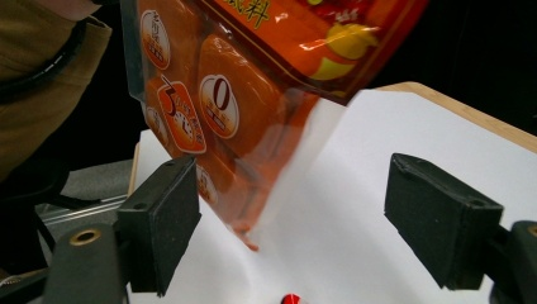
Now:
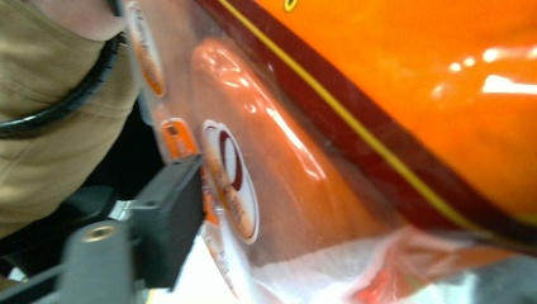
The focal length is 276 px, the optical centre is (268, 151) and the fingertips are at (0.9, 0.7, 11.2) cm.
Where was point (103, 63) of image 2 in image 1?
[76, 39]
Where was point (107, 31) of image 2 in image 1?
[83, 13]
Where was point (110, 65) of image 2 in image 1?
[81, 40]
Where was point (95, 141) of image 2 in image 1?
[61, 106]
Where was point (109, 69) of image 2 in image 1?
[80, 44]
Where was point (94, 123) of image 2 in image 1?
[64, 90]
